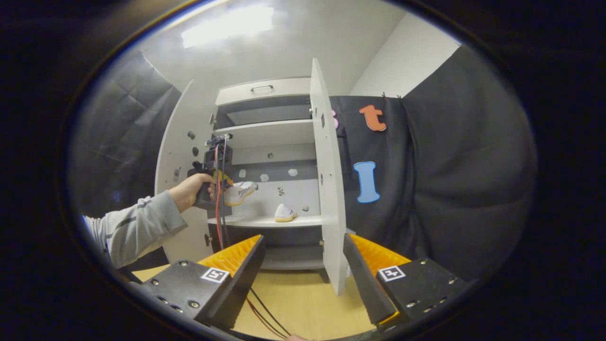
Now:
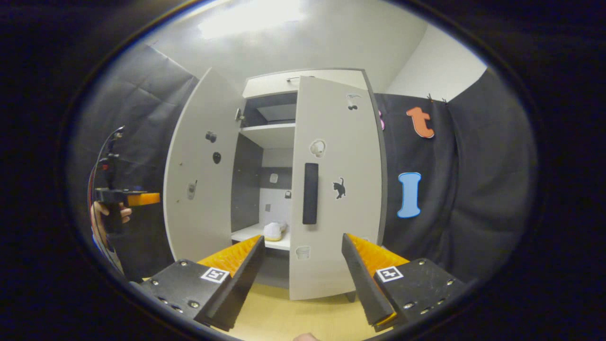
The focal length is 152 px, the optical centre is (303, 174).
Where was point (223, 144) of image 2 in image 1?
[200, 143]
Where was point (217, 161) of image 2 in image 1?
[195, 155]
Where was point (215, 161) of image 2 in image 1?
[194, 155]
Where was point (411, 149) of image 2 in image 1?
[364, 142]
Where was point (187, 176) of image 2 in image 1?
[175, 162]
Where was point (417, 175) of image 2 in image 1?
[372, 163]
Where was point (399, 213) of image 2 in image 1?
[359, 199]
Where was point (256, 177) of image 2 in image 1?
[227, 173]
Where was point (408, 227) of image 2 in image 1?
[370, 211]
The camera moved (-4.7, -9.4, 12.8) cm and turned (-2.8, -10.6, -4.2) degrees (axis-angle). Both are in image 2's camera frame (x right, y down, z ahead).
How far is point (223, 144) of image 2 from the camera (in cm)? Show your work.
Same point in image 1: (200, 143)
Lens distortion: too large to triangulate
Depth by eye ≈ 44.2 cm
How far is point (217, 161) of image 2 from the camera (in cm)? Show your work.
Same point in image 1: (195, 155)
Lens distortion: too large to triangulate
Depth by eye ≈ 41.2 cm
